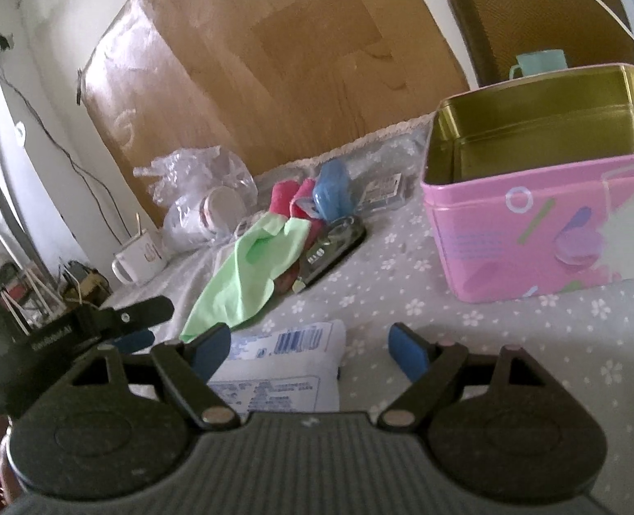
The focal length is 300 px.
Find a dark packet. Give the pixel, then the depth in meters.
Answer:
[335, 250], 0.254 meters

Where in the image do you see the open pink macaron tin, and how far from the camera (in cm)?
[532, 226], 11.0 cm

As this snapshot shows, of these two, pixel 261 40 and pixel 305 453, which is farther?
pixel 261 40

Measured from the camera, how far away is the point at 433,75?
373 mm

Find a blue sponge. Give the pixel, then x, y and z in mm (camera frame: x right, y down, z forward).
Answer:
[331, 193], at (14, -63, 294)

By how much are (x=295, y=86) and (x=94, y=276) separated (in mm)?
647

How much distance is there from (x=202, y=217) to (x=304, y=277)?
309 millimetres

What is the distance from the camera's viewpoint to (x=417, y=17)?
1.059 feet

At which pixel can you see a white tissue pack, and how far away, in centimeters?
(282,369), 17.7 centimeters

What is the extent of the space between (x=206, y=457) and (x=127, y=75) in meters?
0.693

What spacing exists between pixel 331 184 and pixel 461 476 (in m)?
0.282

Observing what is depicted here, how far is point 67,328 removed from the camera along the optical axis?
0.385 feet

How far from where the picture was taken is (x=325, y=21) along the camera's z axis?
354 millimetres

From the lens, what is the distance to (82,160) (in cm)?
62.7

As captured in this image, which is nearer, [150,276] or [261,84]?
[261,84]

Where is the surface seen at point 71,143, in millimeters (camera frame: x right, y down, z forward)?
(-682, -319, 599)

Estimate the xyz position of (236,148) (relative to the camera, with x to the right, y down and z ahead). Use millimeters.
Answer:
(-149, -202, 524)

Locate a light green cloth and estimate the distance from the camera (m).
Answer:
(253, 275), 0.255 m

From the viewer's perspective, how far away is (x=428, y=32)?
0.334 meters

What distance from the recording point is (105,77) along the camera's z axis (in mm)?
469

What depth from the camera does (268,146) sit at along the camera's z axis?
20.08 inches

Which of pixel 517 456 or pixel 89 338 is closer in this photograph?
pixel 517 456
